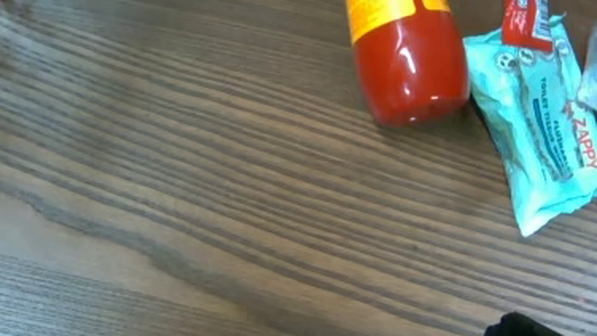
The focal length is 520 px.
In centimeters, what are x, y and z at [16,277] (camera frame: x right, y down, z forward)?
(-17.8, 6.9, 30.9)

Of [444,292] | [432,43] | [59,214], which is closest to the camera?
[432,43]

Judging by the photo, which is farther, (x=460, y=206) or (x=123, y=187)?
(x=460, y=206)

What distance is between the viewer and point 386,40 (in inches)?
11.58

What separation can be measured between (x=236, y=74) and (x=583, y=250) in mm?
255

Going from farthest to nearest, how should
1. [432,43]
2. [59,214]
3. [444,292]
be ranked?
1. [444,292]
2. [59,214]
3. [432,43]

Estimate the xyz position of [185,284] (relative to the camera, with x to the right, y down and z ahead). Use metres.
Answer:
(-0.072, 0.074, 0.323)

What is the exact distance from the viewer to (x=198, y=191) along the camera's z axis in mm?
327

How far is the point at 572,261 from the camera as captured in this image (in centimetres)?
35.5

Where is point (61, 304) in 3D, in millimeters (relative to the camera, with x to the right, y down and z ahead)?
(-150, 86, 312)

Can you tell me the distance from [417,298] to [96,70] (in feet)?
0.833

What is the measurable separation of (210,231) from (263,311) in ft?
0.198

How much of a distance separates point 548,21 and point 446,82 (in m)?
0.089

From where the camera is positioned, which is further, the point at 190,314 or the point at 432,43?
the point at 190,314

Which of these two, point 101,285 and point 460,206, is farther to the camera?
point 460,206

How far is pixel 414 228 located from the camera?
343mm

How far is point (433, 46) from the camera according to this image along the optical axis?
292 mm

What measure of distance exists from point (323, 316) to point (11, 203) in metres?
0.211

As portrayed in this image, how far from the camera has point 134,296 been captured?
1.044ft

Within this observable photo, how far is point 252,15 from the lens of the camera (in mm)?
338

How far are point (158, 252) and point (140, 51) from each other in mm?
130

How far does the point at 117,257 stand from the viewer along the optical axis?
31.8cm

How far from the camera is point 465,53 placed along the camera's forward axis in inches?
12.67
